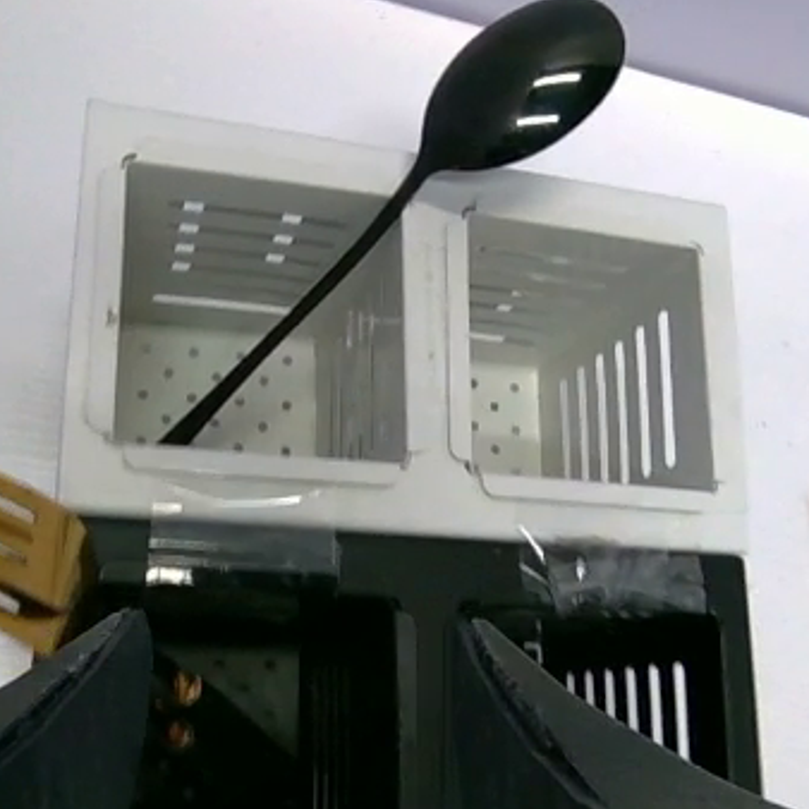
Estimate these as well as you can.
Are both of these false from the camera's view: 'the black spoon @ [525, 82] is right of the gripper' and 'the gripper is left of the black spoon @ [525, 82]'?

No.

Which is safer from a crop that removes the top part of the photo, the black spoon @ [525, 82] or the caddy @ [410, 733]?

The caddy.

